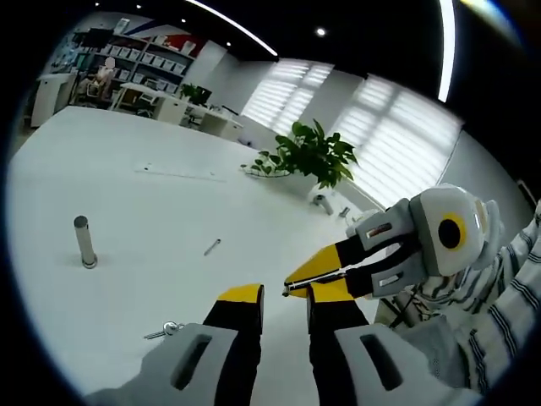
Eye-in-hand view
From the viewpoint of this photo, the spot at pixel (421,305) is 1.2m away.
In this image, the depth of the spot at pixel (328,203) is roughly 0.9m.
The vector from the spot at pixel (328,203) to the spot at pixel (396,146) has a length of 1.8m.
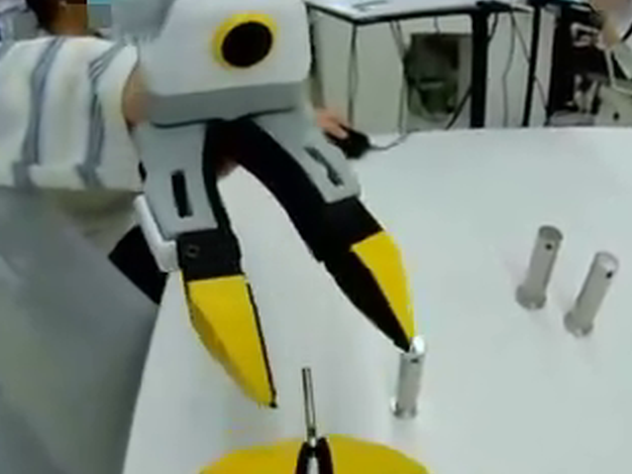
From the viewpoint of this photo, the spot at pixel (408,394) is 0.2m away.
In this image, the depth of the spot at pixel (511,299) is roughly 0.3m.
The vector from the spot at pixel (425,283) to the spot at pixel (265,57) has a length of 0.2m.
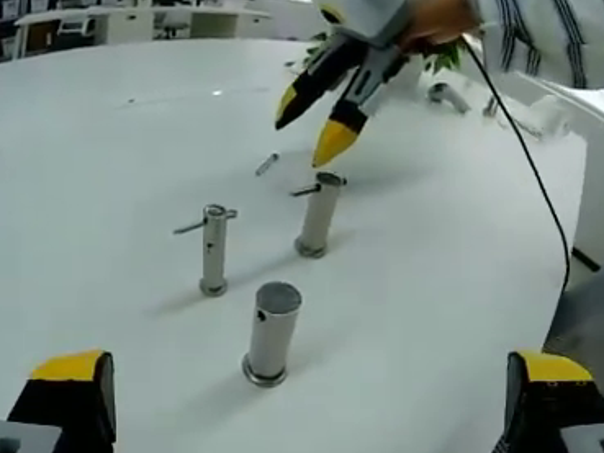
From the viewpoint of this photo, the spot at pixel (125,339) is 0.2m away.
In this image, the depth of the spot at pixel (72,197) is roughly 0.3m.
The vector from the spot at pixel (125,339) to the spot at pixel (341,54) has a length of 0.3m.
